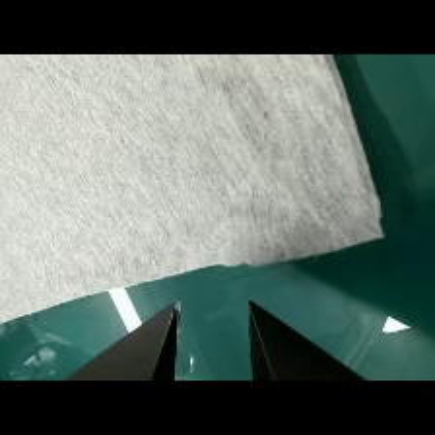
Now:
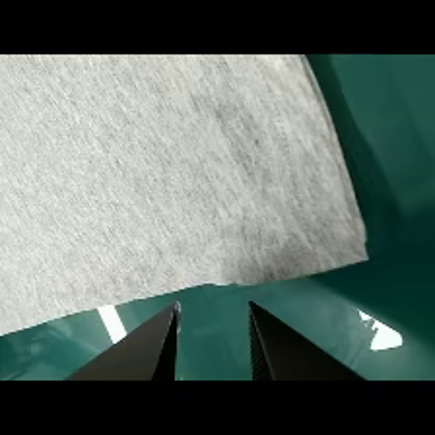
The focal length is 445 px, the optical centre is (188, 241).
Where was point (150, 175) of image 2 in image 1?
[156, 154]
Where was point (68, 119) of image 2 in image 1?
[72, 97]
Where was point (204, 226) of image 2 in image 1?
[212, 204]
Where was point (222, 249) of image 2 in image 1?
[231, 228]
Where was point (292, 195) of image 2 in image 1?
[303, 170]
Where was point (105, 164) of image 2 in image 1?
[110, 143]
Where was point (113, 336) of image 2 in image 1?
[122, 319]
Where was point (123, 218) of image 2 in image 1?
[129, 198]
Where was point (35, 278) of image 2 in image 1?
[44, 261]
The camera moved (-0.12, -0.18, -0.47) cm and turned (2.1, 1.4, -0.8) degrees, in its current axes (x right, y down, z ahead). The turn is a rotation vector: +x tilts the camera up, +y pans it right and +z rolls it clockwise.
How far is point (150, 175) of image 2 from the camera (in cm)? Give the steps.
Match in image 1: (156, 154)
Lens distortion: small
Without the rotation = (156, 154) rotated by (-2.1, -1.4, 0.8) degrees = (146, 170)
Parallax in y = 170 − 175 = -5 px, too small to triangulate
Estimated depth ≈ 19.9 cm
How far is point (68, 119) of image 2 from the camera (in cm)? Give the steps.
Match in image 1: (72, 97)
Lens distortion: small
Without the rotation = (72, 97) rotated by (-2.1, -1.4, 0.8) degrees = (64, 112)
Parallax in y = 112 − 119 = -7 px, too small to triangulate
Estimated depth ≈ 21.7 cm
